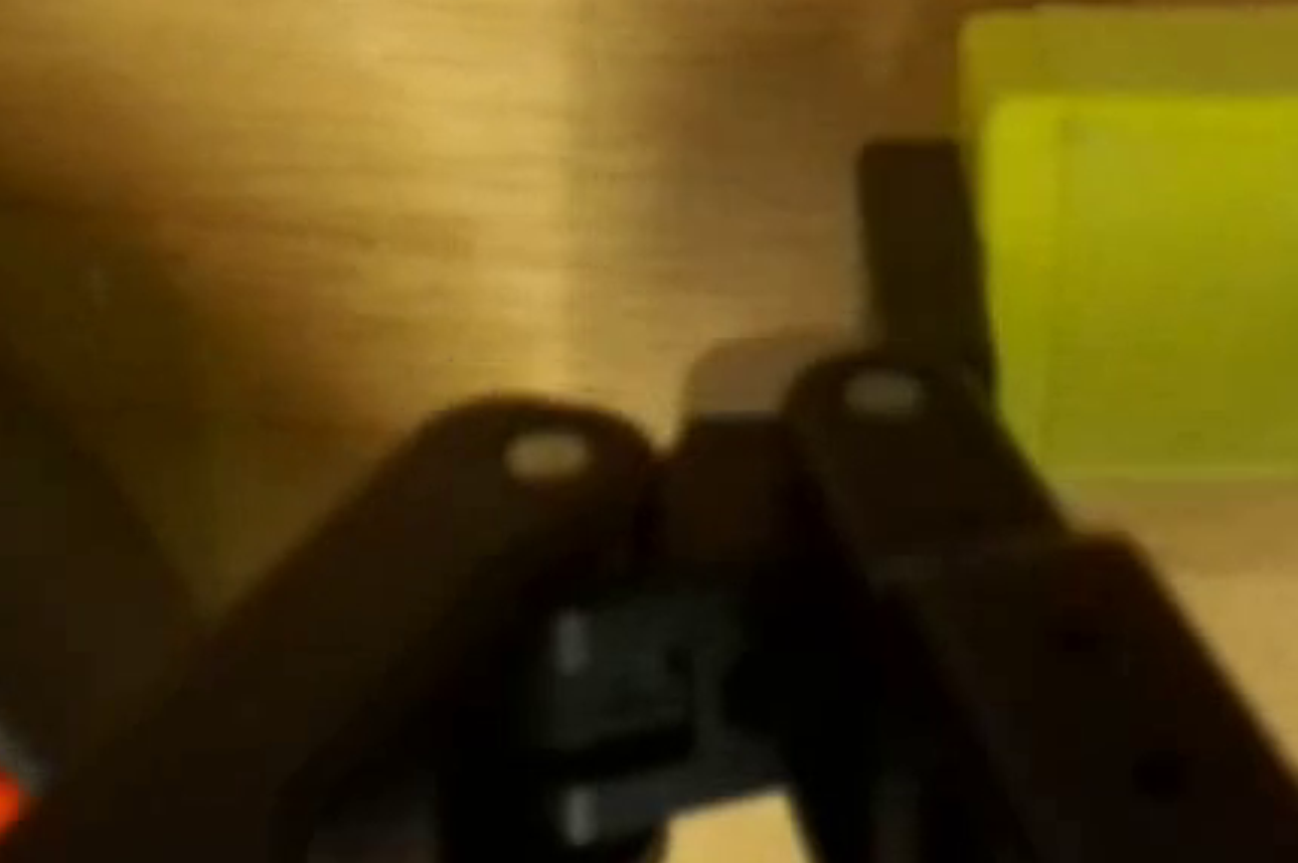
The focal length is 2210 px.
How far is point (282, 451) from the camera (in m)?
0.20
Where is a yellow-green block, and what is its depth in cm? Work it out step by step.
Pixel: (1263, 306)
Edges: (1252, 10), (1252, 481)
Size in the image = 481 - 10 = 471 px
Actual size: about 3.4 cm
Distance = focal length * actual size / size in the image = 2210 * 3.4 / 471 = 16.0 cm
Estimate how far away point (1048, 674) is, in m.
0.09
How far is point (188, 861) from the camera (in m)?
0.09
